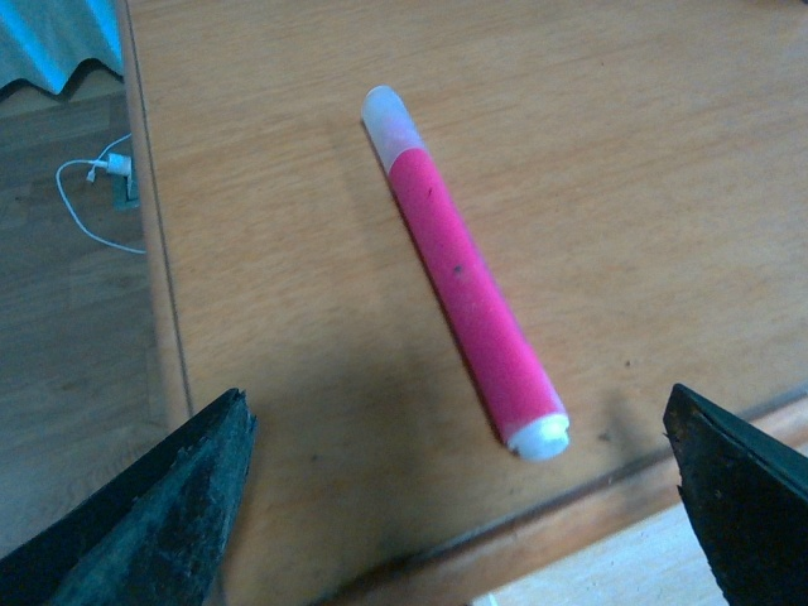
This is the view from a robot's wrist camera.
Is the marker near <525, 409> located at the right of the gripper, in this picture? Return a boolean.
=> true
